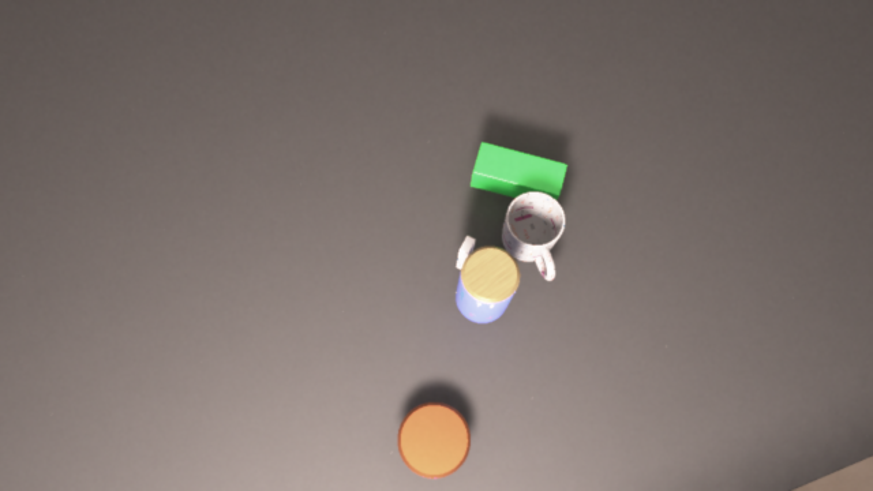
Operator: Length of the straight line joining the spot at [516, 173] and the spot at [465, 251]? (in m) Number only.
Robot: 0.135
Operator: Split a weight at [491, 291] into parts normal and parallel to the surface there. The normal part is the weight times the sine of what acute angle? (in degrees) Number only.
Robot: 89
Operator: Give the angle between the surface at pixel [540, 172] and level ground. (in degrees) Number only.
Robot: 0
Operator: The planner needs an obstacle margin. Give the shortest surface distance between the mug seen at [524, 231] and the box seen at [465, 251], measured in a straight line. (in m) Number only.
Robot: 0.044
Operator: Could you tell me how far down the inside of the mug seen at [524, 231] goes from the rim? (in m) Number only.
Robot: 0.066
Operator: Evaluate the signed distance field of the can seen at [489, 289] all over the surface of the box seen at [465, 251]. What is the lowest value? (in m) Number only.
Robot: 0.008
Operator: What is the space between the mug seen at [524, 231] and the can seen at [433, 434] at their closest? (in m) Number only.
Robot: 0.193
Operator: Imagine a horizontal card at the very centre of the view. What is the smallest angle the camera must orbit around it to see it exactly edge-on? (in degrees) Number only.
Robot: 73
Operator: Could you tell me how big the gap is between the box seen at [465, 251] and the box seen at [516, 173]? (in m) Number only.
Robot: 0.094
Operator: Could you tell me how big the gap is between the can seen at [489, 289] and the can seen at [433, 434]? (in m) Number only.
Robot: 0.110
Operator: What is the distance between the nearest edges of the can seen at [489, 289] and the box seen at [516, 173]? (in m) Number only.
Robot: 0.111
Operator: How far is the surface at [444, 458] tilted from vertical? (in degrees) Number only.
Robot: 90
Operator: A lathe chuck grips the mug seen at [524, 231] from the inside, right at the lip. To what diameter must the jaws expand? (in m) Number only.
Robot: 0.067
